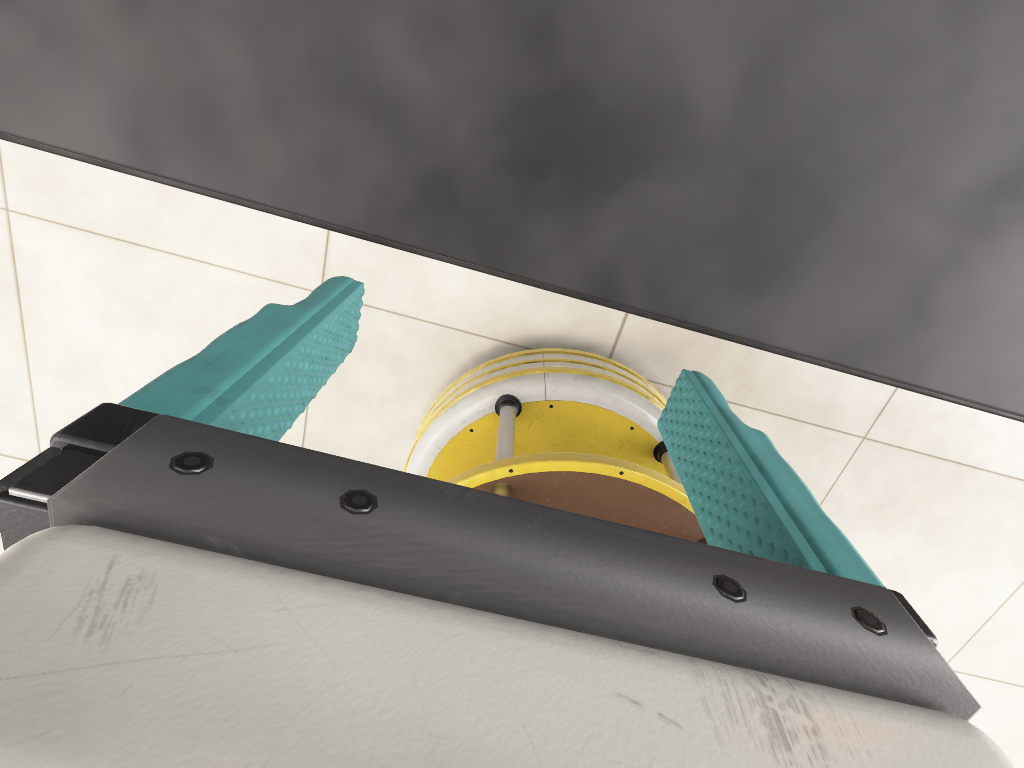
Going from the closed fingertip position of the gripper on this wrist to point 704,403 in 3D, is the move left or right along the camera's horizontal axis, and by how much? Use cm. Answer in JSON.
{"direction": "right", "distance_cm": 5.6}

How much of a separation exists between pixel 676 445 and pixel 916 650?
0.335 feet

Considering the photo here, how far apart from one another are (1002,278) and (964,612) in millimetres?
1700

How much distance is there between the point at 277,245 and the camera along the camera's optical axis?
3.379 ft

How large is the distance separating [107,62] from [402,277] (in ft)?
2.964

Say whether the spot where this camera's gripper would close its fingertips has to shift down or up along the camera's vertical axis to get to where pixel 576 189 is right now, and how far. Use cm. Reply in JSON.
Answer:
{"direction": "up", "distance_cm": 5.3}

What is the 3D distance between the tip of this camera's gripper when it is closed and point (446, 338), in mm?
931

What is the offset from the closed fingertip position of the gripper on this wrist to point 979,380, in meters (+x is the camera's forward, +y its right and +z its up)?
(0.009, 0.168, -0.008)

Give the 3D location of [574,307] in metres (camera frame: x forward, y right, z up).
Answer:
(1.066, 0.125, 0.153)

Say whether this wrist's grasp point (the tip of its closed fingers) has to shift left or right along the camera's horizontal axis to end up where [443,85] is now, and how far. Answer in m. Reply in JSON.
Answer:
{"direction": "left", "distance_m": 0.023}

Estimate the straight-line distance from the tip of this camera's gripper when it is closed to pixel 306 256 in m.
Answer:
0.972

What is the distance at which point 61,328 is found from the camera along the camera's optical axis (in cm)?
111.8

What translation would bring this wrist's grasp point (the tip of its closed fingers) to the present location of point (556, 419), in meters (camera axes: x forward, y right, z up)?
(0.763, 0.077, -0.072)

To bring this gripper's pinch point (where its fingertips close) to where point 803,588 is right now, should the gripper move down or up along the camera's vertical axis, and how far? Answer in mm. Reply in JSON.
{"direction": "down", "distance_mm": 38}

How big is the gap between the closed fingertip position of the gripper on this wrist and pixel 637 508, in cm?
59.6

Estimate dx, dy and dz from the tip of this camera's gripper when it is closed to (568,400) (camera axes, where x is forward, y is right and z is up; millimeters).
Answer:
(748, 96, -38)

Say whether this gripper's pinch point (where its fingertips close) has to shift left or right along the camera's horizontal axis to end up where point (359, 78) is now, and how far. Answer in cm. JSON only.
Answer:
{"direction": "left", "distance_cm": 4.8}

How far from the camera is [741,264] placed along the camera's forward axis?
0.588 ft

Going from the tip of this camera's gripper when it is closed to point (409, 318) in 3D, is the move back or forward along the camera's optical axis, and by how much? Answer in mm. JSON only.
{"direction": "forward", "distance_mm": 901}

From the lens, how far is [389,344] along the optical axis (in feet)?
3.648
